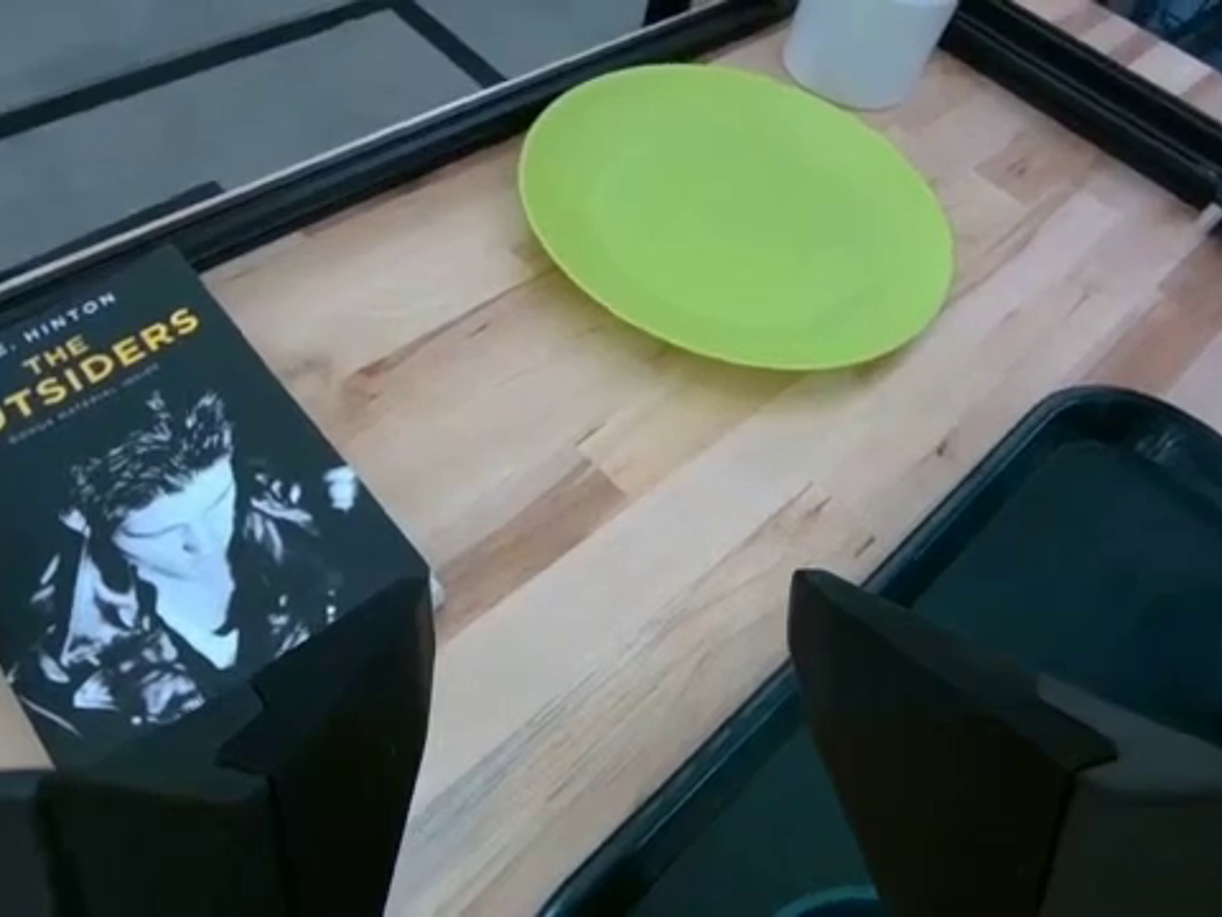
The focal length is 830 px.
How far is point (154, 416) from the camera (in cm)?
34.8
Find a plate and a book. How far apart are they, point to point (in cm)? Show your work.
Plate: pixel (734, 215), depth ≈ 49.2 cm
Book: pixel (161, 531), depth ≈ 32.4 cm
Offset in the image plane ≈ 32.0 cm
Depth offset = 49.2 - 32.4 = 16.8 cm
Straight-line distance = √(offset in the image plane² + depth offset²) = √(32.0² + 16.8²) = 36.1 cm
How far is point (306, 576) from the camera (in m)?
0.32
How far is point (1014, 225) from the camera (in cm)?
53.4
